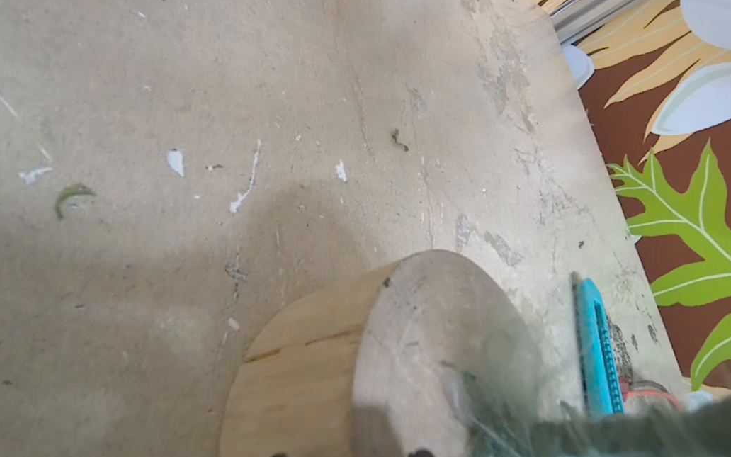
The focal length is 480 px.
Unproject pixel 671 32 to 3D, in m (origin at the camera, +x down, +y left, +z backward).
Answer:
(-0.206, -0.341, -0.539)

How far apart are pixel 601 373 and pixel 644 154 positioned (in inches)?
13.88

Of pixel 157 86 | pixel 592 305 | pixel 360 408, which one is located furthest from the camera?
pixel 592 305

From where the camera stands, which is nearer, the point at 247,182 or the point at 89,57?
the point at 89,57

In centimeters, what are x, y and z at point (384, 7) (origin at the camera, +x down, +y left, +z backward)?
(-11.8, -1.1, -26.8)

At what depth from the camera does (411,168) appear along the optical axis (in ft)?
0.77

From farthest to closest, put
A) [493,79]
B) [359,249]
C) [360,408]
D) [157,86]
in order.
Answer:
[493,79] → [359,249] → [157,86] → [360,408]

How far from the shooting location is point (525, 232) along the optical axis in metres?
0.31

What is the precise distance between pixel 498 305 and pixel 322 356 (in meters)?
0.06

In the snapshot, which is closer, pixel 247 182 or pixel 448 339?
pixel 448 339

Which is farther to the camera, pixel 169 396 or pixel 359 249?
pixel 359 249

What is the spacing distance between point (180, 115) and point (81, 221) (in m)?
0.05

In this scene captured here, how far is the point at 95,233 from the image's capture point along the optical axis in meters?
0.12

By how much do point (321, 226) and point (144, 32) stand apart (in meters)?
0.08

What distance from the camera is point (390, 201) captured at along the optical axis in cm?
21.4

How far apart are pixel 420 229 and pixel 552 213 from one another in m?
0.17

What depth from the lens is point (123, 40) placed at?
14.0 cm

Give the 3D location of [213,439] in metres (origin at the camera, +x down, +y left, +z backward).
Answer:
(0.052, 0.040, -0.125)

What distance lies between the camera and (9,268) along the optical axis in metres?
0.10

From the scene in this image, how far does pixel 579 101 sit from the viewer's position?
20.46 inches

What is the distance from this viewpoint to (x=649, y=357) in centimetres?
41.4

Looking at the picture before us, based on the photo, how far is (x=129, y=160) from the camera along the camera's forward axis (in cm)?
13.1

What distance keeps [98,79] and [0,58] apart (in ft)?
0.07
